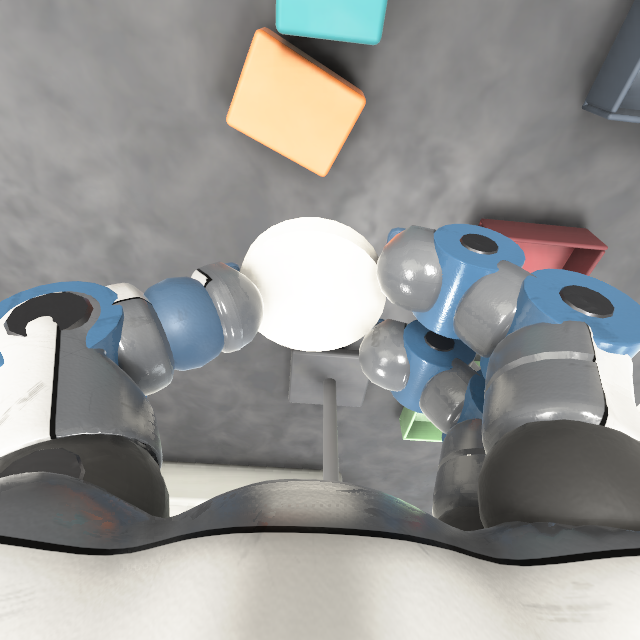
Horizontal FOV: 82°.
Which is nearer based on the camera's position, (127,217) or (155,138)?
(155,138)

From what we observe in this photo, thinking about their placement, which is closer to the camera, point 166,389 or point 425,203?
point 425,203

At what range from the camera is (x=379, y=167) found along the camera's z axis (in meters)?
0.30

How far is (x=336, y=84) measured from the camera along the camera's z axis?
237mm

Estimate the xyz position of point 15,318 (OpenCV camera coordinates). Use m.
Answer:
(-0.059, 0.000, 0.071)

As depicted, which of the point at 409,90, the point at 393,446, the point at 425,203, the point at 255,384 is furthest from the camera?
the point at 393,446

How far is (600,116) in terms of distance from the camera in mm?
252

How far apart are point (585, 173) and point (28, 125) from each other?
443mm

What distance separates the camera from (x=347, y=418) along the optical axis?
0.53 metres

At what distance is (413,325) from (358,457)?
54.0cm

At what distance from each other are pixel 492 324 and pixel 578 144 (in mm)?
301

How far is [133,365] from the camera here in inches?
3.06

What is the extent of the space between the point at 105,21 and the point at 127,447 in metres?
0.30

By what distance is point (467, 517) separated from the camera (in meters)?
0.07

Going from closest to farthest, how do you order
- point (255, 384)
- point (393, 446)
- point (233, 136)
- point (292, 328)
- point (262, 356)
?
1. point (292, 328)
2. point (233, 136)
3. point (262, 356)
4. point (255, 384)
5. point (393, 446)

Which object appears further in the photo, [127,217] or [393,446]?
[393,446]

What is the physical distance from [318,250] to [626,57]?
0.918 feet

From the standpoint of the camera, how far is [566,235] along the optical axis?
1.036ft

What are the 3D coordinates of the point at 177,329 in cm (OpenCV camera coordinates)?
(-3.3, 0.2, 8.4)

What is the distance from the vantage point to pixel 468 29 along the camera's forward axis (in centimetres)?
24.2

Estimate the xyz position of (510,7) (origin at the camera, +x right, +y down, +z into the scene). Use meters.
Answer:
(0.122, -0.200, 0.234)

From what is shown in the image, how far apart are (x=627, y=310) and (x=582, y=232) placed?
31.7cm

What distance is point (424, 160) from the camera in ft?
0.97
